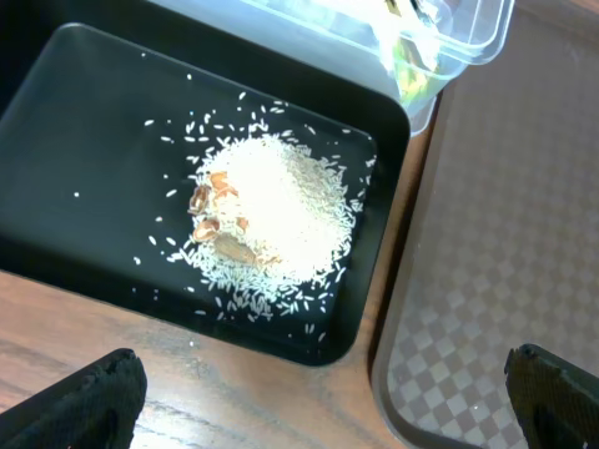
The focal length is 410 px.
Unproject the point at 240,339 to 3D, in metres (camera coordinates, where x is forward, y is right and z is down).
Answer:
(0.241, -0.035, 0.068)

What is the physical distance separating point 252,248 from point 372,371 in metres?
0.115

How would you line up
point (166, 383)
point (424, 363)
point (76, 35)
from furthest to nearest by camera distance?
1. point (76, 35)
2. point (424, 363)
3. point (166, 383)

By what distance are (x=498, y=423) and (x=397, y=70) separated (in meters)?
0.250

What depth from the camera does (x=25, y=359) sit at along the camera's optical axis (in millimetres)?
248

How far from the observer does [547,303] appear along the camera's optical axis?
0.982 ft

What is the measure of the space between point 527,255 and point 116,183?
1.003ft

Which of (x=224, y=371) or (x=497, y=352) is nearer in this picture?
(x=224, y=371)

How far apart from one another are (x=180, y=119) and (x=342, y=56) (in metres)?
0.122

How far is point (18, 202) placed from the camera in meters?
0.265

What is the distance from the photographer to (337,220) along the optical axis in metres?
0.290

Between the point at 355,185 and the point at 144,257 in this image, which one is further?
the point at 355,185

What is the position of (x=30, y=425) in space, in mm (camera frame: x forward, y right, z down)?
(65, -42, 32)

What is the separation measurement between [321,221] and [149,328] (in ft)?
0.433

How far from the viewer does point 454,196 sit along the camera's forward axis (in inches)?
12.22

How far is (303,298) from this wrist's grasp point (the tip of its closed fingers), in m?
0.181

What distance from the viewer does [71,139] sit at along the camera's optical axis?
0.916 ft

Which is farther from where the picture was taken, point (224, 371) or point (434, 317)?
point (434, 317)

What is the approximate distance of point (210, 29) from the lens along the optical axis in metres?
0.271

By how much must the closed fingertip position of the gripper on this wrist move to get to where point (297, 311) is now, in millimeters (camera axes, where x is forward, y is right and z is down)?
(178, -6, 24)

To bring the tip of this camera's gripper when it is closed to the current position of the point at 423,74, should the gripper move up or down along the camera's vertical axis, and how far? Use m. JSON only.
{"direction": "up", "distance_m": 0.129}

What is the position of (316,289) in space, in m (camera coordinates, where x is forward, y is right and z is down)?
(0.278, 0.012, 0.045)

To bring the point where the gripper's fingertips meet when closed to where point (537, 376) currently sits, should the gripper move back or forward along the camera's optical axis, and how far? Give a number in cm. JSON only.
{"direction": "back", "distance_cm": 1.8}

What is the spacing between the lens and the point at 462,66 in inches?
9.32

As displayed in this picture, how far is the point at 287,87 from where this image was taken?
29.6 centimetres

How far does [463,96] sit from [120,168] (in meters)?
0.273

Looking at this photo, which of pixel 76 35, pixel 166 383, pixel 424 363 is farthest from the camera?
pixel 76 35
